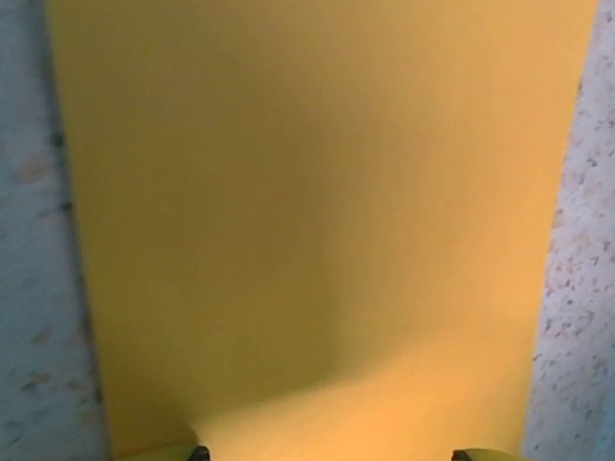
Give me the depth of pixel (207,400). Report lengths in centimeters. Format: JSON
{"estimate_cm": 9.2}
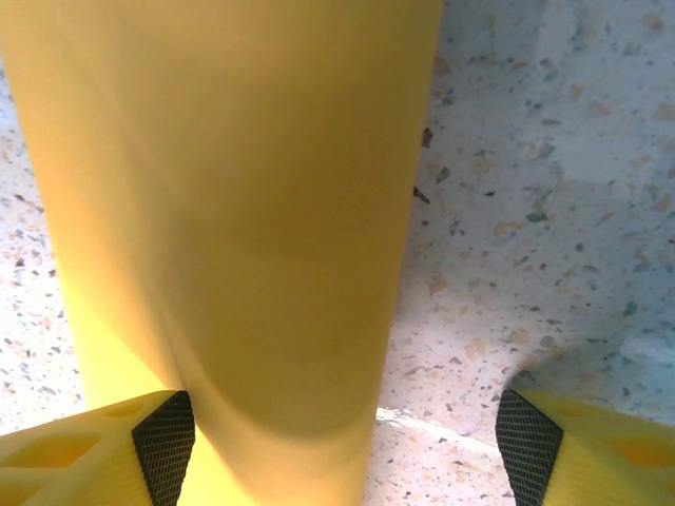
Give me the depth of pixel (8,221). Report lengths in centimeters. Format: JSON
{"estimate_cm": 9.8}
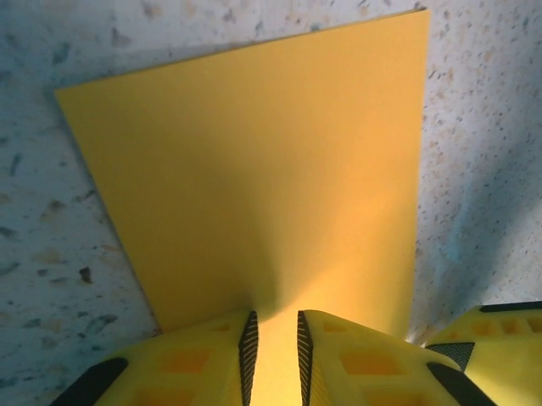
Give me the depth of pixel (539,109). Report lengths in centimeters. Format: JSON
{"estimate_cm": 16.4}
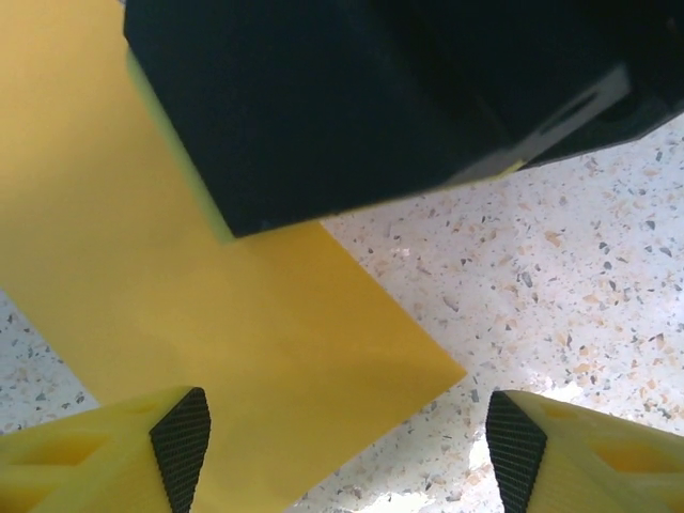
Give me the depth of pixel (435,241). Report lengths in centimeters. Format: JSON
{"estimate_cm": 13.8}
